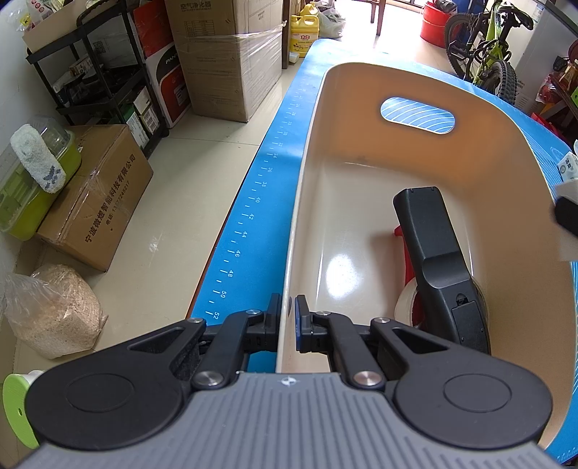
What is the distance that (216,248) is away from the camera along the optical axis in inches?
9.57

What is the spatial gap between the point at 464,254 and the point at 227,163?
0.780 metres

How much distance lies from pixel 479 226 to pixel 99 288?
901 mm

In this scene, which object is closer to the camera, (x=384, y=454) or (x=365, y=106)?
(x=384, y=454)

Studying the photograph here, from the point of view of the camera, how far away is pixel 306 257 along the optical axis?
22.6 centimetres

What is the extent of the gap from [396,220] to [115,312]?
0.750 meters

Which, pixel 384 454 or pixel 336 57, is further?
pixel 336 57

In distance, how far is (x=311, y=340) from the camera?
91 mm

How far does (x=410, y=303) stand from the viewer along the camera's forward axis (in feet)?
0.649

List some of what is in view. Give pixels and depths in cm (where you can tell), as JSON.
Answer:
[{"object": "tape roll", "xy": [404, 307], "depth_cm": 20.4}, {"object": "cream bin", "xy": [307, 173]}, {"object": "green container", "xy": [30, 182]}, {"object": "black shelf", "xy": [94, 83]}]

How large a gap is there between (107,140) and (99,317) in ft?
1.654

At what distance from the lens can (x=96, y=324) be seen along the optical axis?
580 mm

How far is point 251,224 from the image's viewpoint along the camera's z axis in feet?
0.833

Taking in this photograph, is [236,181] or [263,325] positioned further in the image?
[236,181]

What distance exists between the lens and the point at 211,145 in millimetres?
894

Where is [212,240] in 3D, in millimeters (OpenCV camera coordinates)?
(-221, 13, 738)

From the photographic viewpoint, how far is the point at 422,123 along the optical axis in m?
0.331

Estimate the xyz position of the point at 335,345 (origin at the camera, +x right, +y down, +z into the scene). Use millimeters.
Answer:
(14, 33, 76)
